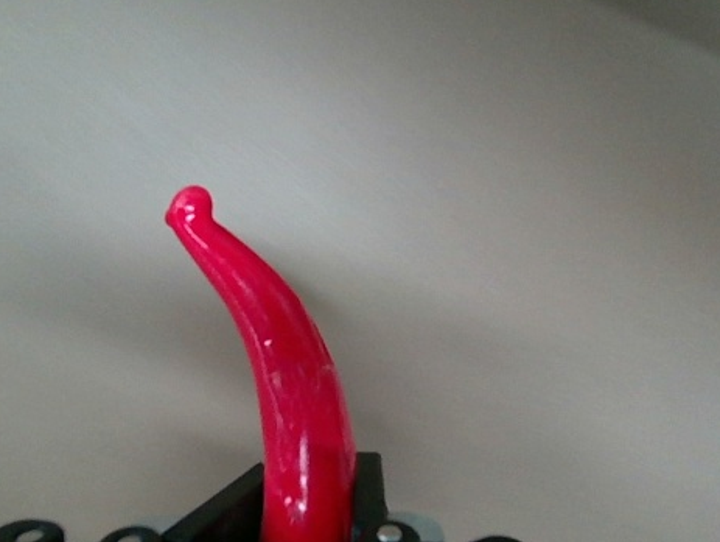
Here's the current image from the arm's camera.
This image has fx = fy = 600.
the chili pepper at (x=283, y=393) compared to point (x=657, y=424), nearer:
The chili pepper at (x=283, y=393)
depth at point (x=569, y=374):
256 millimetres
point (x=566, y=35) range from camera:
246 millimetres
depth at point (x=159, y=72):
225 millimetres
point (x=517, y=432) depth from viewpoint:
254 millimetres
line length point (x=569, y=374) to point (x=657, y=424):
47 millimetres
